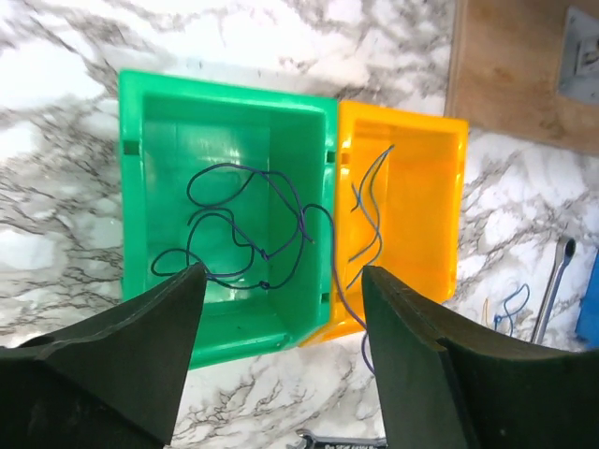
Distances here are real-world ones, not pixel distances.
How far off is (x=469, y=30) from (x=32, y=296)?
430mm

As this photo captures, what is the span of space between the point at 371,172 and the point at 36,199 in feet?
0.830

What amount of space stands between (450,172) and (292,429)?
26.5cm

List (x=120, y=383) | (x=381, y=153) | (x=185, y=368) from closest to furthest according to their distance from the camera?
(x=120, y=383)
(x=185, y=368)
(x=381, y=153)

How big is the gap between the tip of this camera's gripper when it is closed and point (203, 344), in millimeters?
122

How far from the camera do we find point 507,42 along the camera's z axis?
0.387 m

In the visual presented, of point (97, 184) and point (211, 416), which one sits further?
point (211, 416)

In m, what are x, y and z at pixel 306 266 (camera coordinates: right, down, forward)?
(0.003, 0.024, 0.241)

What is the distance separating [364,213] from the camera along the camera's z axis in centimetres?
33.5

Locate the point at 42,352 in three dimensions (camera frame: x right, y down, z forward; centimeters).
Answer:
(-4.3, 2.1, 6.0)

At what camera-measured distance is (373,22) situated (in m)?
0.319

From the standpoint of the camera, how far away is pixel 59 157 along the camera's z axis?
0.222 m

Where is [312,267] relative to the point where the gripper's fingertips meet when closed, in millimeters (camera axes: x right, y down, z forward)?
(13, 6, 86)

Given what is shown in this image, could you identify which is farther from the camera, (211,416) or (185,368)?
(211,416)

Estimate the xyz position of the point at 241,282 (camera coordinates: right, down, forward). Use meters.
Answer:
(-0.047, 0.042, 0.288)

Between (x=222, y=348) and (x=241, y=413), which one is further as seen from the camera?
(x=241, y=413)

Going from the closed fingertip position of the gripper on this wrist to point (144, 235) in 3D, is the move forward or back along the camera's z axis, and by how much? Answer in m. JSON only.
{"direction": "forward", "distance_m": 0.028}

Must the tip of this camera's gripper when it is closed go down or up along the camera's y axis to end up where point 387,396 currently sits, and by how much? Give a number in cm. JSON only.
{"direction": "down", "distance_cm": 3.2}

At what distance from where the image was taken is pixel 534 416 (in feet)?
0.151

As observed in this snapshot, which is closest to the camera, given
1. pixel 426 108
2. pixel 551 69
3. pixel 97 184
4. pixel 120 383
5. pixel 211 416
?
pixel 120 383

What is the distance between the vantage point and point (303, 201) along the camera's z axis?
24.1cm

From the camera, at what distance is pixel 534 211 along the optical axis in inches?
18.73

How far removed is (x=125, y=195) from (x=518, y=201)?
1.492 feet

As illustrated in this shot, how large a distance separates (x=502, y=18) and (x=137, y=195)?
40.7 cm

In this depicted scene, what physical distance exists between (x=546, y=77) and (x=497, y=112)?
9.7 cm

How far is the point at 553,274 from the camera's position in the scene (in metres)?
0.514

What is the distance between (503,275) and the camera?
18.10 inches
